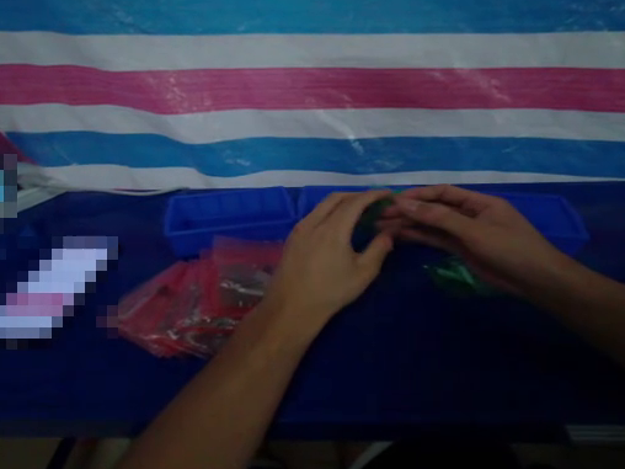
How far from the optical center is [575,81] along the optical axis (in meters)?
0.531

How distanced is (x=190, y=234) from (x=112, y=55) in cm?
33.2

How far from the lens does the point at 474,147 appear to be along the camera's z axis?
0.624 metres

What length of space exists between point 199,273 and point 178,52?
37.3cm

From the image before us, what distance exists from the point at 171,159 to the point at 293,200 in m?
0.243

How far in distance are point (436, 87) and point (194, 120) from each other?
0.352m

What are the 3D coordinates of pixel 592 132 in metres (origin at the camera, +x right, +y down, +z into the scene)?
(0.418, -0.203, 0.592)

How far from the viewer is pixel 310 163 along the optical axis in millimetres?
616

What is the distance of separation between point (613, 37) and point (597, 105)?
0.386ft

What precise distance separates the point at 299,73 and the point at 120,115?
0.897 ft

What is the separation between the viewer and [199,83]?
0.504 meters

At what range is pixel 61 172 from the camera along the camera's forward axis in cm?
64.7

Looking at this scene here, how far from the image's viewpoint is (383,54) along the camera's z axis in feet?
1.653

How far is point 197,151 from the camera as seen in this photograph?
589 mm

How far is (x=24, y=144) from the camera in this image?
0.622m

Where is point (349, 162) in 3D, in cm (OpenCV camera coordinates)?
(5.7, -14.7, 60.9)

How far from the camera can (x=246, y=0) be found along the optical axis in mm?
436

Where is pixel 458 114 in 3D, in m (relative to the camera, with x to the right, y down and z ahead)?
(0.218, -0.236, 0.578)
